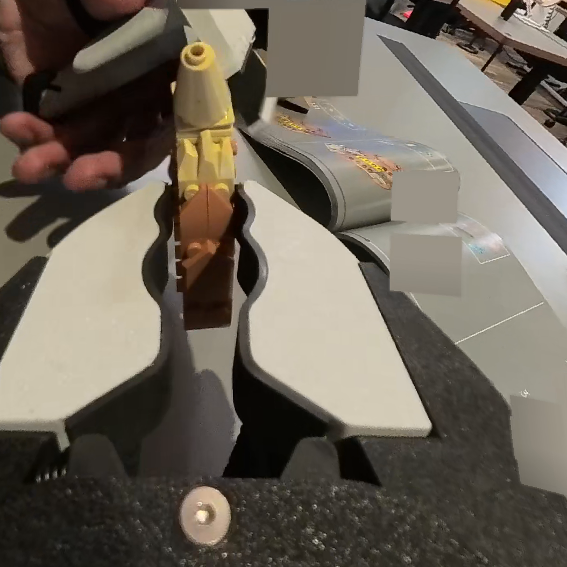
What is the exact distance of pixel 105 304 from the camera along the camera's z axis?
0.080 metres

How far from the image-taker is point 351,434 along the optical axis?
0.070 meters

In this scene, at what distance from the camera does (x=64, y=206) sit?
213 millimetres

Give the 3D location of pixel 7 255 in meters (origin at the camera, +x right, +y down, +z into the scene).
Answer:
(-0.129, -0.013, 0.182)

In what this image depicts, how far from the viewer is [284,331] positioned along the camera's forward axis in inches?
3.23

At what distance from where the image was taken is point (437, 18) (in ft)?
6.682

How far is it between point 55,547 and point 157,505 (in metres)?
0.011

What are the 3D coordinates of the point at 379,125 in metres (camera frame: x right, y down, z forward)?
(0.092, -0.165, 0.444)

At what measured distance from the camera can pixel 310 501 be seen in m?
0.058

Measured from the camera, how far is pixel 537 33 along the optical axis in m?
2.436

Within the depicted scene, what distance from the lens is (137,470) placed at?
161mm

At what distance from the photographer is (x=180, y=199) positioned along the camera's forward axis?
115 mm

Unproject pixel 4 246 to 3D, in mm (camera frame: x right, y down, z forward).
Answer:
(-133, -18, 183)
